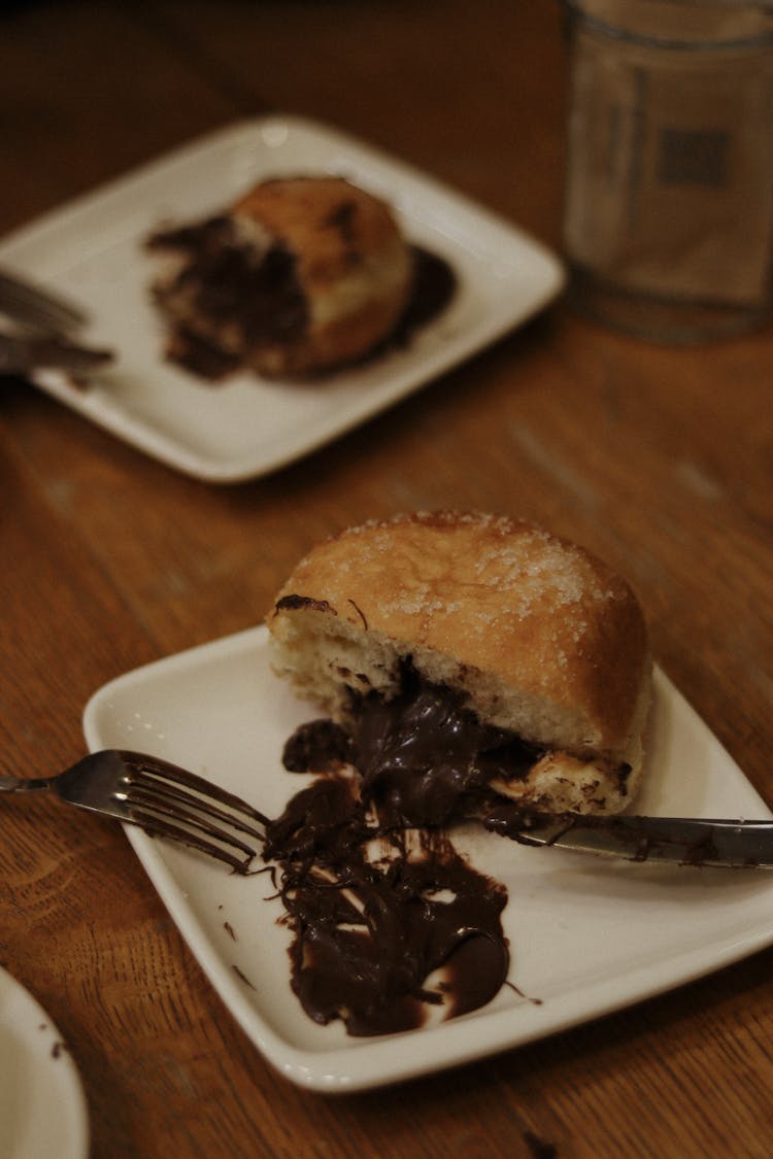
1. What's the depth to the chocolate sauce puddle located at x=381, y=914? Use cm. A rough figure will do. Return JSON.
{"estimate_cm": 37}
2. Please report the distance between the lens and the partially eaten donut located at x=466, y=668. Use cm. A rough figure will do. Return JSON.
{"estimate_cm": 38}
3. Distance of the fork tine located at x=192, y=784 from the lens? Use cm. A rough figure will do. Return JSON.
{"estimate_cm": 39}
4. For the point at x=46, y=970 and the point at x=447, y=275, which is farther from the camera? Return JSON.
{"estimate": "point at x=447, y=275"}
5. Looking at this photo, what's the depth of the point at x=675, y=118? Use cm. A rough figure will do. Return JSON.
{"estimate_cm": 50}
